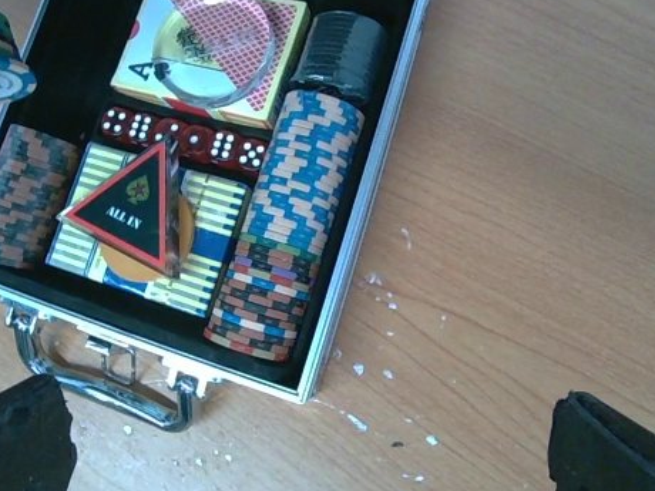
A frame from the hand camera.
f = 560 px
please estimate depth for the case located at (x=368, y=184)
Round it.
0.25 m

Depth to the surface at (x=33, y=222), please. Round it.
0.27 m

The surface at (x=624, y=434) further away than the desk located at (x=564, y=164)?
nope

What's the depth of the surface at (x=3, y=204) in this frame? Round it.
0.27 m

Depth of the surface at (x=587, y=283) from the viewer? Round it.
0.26 m

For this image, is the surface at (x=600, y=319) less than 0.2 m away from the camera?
nope

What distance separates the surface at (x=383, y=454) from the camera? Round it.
0.26 m

